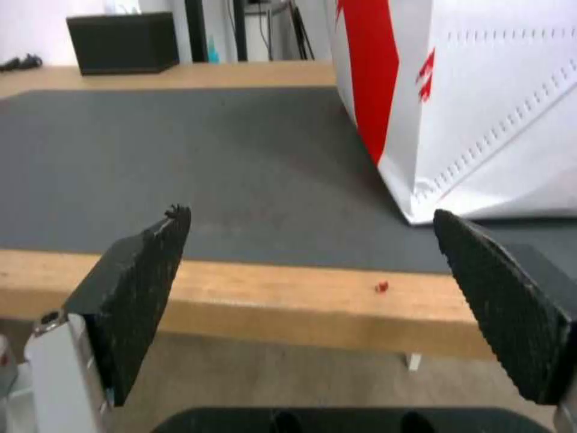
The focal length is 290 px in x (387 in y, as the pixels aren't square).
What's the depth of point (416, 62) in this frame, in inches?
7.6 inches
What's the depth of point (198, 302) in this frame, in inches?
7.2 inches
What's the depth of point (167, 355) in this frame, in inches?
42.0 inches
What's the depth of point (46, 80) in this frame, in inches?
26.6 inches
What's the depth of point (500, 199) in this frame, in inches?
8.8 inches
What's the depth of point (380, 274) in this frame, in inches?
7.7 inches
